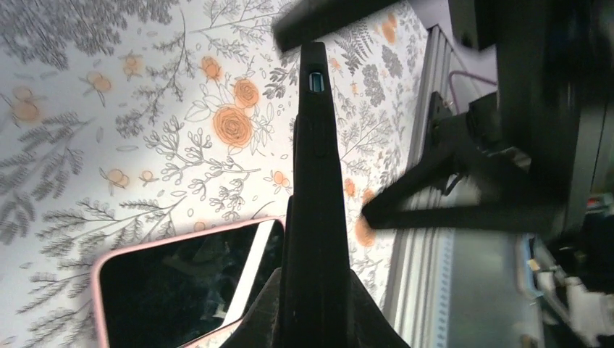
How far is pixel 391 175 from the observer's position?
450 mm

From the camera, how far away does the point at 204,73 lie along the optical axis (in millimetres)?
277

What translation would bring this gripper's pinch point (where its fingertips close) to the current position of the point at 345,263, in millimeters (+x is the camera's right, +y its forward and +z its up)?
(6, -30, 16)

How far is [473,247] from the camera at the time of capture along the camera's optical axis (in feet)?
1.912

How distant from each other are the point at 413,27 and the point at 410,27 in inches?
0.41

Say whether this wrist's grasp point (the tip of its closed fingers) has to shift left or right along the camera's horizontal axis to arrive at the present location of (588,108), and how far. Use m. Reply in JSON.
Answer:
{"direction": "right", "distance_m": 0.086}

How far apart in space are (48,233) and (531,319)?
90.2 centimetres

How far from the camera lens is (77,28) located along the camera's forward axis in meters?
0.216

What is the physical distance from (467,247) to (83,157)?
1.911 ft

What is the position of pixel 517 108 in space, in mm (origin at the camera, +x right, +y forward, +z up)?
(88, 130, 27)

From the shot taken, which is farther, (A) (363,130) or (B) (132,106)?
(A) (363,130)

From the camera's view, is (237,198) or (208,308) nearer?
(208,308)

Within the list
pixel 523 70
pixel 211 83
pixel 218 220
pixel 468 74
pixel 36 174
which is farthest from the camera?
pixel 468 74

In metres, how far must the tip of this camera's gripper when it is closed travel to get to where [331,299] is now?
0.036

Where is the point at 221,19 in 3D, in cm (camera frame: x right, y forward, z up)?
(-8.4, 30.3, 14.9)

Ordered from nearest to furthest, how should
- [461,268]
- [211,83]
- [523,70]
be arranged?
[523,70]
[211,83]
[461,268]

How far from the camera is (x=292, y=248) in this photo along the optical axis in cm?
6.6

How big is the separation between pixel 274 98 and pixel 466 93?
2.020 feet

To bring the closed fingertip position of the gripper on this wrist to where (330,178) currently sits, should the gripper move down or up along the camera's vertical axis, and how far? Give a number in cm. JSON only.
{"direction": "up", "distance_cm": 3.3}

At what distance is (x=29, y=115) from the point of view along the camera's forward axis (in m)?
0.188

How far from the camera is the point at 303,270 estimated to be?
0.063 meters

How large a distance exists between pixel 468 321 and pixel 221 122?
1.632ft

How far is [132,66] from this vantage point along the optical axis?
0.236m

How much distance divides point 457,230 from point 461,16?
0.090 metres

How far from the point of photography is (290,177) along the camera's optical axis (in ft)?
1.052

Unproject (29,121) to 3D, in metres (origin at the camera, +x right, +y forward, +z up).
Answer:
(-0.169, 0.188, 0.031)

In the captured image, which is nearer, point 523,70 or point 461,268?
point 523,70
